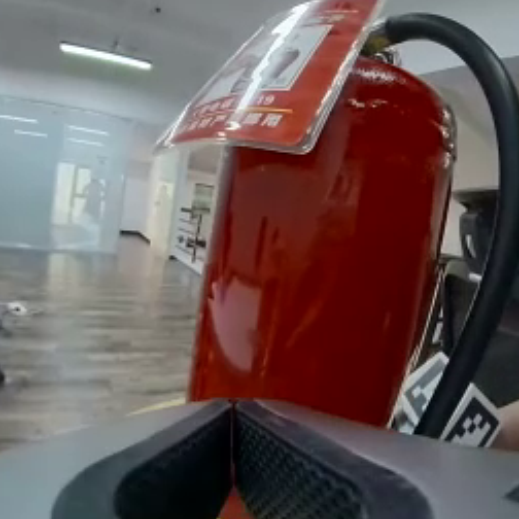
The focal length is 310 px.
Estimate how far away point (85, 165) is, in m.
4.859
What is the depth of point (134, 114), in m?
5.095
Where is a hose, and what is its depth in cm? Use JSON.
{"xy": [487, 68], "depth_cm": 9.6}
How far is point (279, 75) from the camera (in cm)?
12.5
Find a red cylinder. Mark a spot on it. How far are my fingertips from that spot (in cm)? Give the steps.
Where the fingertips would meet: pixel (251, 391), depth ≈ 11.0 cm
Red cylinder: pixel (318, 287), depth ≈ 12.8 cm
Ahead = object depth - fingertip depth = 12.8 - 11.0 = 1.8 cm
Right of the fingertips ≈ 2.9 cm
Down from the fingertips ≈ -3.7 cm
Straight-line distance = √(ahead² + right² + down²) = √(1.8² + 2.9² + (-3.7)²) = 5.0 cm
